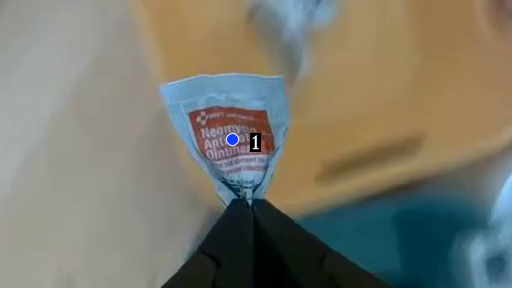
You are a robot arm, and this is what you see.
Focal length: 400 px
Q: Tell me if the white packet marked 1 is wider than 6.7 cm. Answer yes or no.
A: No
